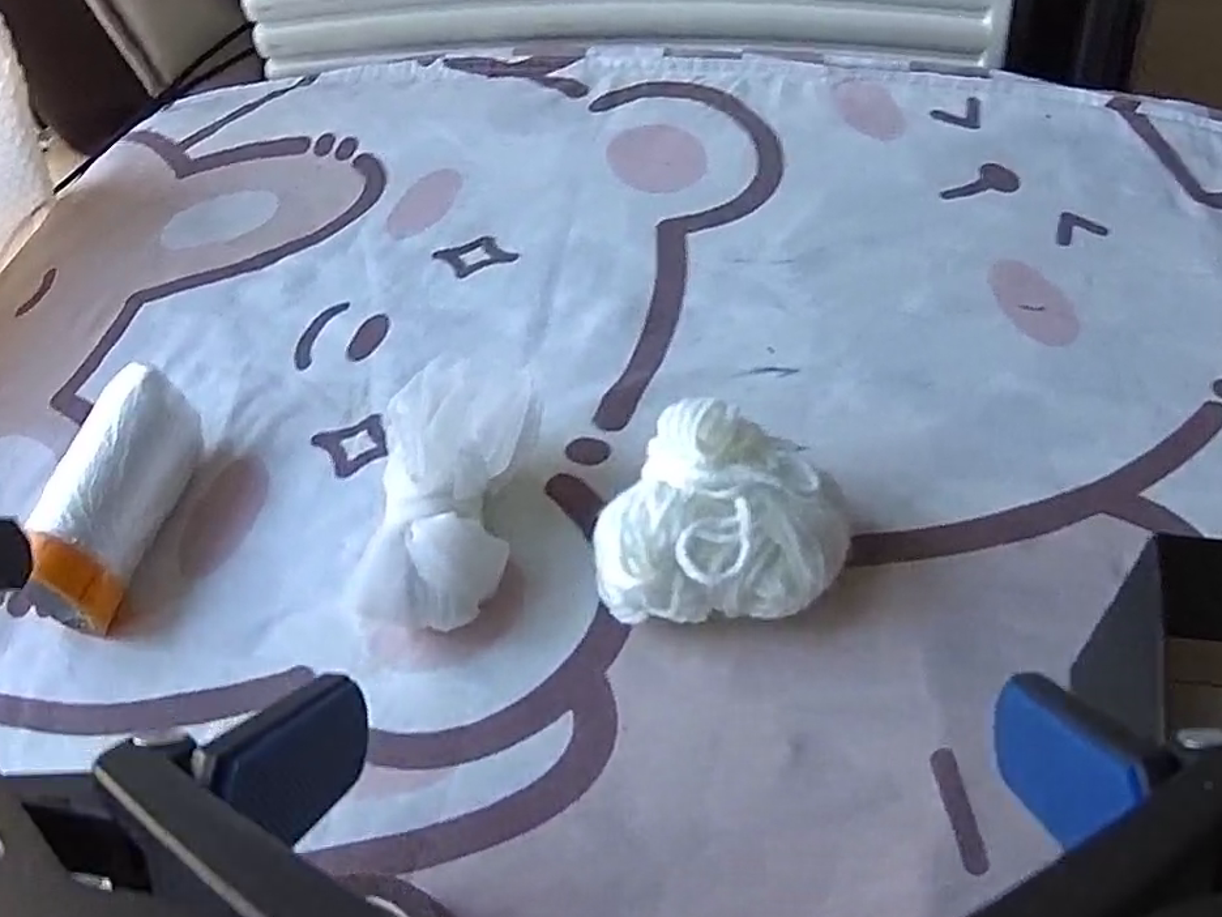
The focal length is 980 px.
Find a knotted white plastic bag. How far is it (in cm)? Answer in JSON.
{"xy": [461, 423], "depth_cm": 26.9}
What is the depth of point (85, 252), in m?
0.433
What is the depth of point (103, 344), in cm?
38.3
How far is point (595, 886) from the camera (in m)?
0.228
